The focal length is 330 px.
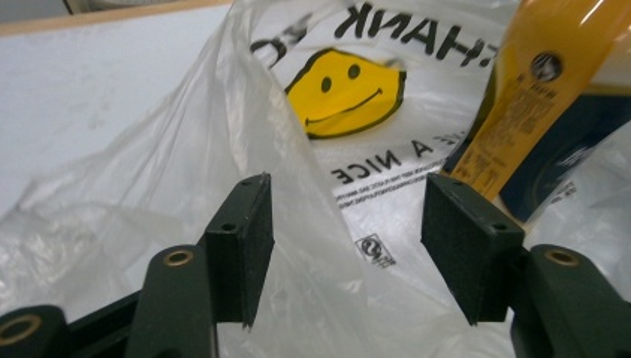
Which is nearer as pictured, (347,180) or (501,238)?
(501,238)

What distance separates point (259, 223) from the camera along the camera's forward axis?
84 millimetres

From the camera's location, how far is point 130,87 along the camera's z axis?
11.05 inches

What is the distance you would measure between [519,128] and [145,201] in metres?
0.205

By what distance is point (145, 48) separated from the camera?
325 millimetres

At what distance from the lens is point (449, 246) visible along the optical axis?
91 millimetres

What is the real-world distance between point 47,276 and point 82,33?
286mm

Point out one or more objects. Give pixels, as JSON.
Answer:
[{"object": "bag", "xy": [245, 150]}]

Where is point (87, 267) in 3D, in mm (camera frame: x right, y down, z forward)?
(-122, 47, 172)

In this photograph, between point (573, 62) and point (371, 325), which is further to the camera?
point (371, 325)

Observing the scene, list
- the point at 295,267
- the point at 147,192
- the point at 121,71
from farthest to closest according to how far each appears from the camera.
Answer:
the point at 121,71 → the point at 147,192 → the point at 295,267

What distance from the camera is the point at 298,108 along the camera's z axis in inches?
9.53

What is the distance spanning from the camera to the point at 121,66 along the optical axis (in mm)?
301

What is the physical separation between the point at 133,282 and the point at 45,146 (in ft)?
0.452

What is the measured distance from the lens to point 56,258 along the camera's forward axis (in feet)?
0.571

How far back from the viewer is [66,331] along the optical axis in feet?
0.182

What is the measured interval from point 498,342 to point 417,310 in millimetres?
38

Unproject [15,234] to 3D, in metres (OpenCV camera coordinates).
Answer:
(-0.169, 0.031, 0.182)
